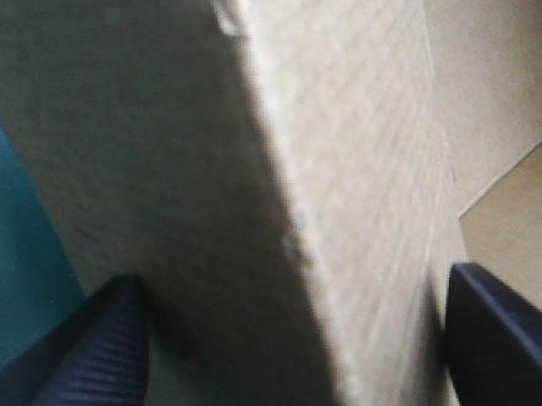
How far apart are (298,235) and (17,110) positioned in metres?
0.075

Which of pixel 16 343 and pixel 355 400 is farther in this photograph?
pixel 16 343

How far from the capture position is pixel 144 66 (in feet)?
0.265

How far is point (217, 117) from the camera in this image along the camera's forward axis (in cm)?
7.5

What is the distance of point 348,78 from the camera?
9.5 centimetres

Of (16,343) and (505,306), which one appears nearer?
(505,306)

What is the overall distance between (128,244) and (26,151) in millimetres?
36

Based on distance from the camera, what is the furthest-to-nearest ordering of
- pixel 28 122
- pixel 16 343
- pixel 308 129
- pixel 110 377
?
pixel 16 343, pixel 28 122, pixel 110 377, pixel 308 129

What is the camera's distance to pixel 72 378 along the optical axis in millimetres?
86

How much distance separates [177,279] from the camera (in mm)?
106

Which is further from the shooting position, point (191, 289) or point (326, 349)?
point (191, 289)

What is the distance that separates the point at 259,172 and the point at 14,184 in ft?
0.755

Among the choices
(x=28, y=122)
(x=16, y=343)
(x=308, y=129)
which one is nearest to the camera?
(x=308, y=129)

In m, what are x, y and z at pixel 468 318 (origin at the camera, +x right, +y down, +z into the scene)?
(0.034, 0.020, 0.106)

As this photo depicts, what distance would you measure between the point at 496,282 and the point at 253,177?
0.182 ft

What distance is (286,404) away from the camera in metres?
0.098

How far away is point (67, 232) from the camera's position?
0.137 m

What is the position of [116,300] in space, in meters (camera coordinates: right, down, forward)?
(-0.026, 0.016, 0.105)

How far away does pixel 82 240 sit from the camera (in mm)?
132

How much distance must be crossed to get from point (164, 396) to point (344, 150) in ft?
0.265

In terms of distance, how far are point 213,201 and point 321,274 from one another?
1.8 cm

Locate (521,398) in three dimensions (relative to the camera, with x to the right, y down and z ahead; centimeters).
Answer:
(3.6, 2.8, 8.8)

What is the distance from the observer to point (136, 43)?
0.080m
